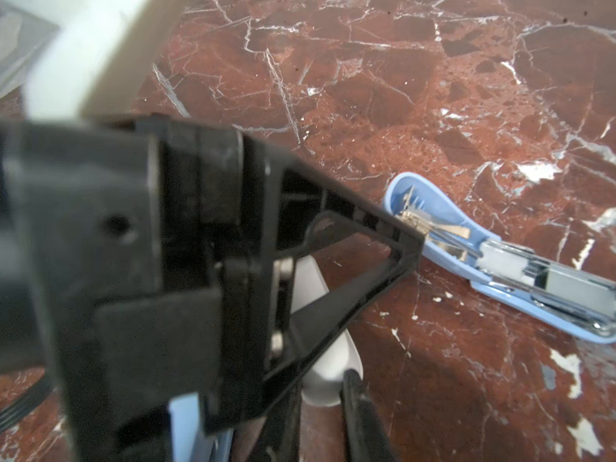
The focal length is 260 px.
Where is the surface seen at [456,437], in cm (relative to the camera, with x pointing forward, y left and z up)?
(10.2, -6.1, -7.9)

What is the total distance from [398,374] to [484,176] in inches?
4.76

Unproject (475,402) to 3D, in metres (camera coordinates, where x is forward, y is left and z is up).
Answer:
(0.106, -0.071, -0.068)

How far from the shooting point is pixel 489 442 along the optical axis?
0.100 m

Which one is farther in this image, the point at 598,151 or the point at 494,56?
the point at 494,56

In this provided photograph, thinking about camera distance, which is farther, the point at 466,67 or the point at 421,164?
the point at 466,67

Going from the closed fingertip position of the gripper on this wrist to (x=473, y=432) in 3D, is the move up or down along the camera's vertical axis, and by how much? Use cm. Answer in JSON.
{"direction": "down", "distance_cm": 2.5}

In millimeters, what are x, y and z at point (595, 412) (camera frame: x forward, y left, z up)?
(97, -113, -67)

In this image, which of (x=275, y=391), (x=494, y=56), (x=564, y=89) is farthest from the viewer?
(x=494, y=56)

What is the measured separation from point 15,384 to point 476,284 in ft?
0.839

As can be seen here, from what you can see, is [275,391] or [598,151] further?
[598,151]

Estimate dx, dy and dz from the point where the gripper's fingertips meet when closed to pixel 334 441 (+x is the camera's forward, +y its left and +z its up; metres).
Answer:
(0.017, -0.009, -0.034)

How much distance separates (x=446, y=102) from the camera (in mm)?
190

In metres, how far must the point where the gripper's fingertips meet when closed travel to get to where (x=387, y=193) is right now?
0.076

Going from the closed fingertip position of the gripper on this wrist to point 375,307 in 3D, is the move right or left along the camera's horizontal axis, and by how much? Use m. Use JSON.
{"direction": "right", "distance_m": 0.032}

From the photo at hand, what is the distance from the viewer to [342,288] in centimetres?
9.2

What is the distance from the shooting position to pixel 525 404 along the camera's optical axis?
0.102 m

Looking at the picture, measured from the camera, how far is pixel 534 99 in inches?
6.89

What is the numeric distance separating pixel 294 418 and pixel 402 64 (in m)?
0.250

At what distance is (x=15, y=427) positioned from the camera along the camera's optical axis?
142mm

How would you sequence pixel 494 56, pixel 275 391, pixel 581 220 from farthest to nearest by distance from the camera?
pixel 494 56
pixel 581 220
pixel 275 391

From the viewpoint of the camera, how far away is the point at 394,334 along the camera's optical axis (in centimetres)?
12.5

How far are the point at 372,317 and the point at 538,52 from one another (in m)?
0.233

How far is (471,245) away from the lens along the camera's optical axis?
120 mm

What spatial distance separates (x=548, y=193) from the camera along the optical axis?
0.142 meters

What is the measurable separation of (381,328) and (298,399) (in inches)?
2.47

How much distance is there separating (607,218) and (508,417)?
11.1 cm
